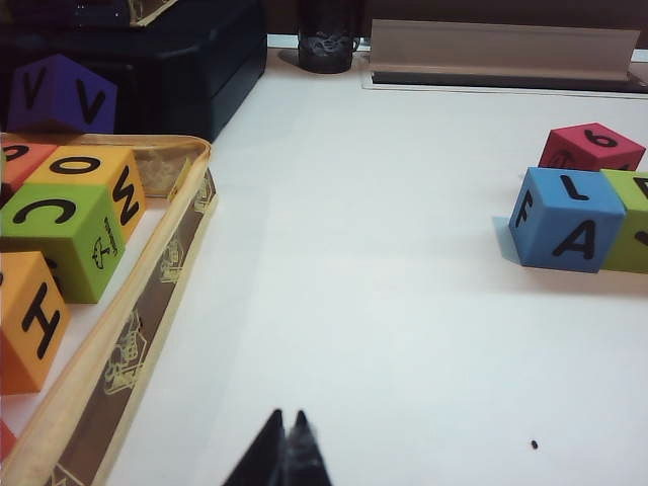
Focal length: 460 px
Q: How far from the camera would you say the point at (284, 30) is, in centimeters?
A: ~67.8 cm
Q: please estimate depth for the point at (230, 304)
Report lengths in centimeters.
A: ~28.1 cm
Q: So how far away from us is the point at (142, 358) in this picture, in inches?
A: ~9.3 in
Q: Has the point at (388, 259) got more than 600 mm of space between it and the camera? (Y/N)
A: N
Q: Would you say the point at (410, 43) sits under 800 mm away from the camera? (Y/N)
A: Y
